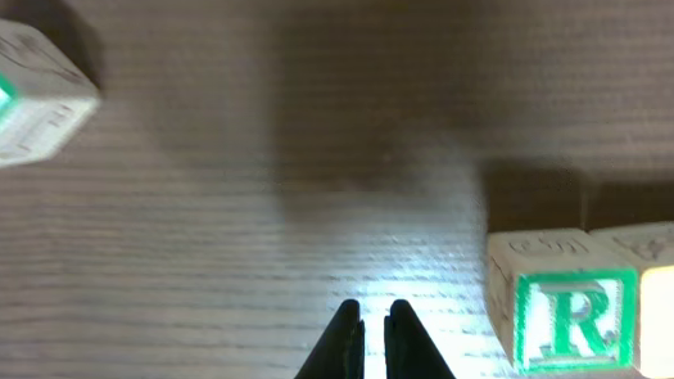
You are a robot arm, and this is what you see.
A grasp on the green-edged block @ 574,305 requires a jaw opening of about 3 centimeters.
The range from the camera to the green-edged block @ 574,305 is 10 centimeters.
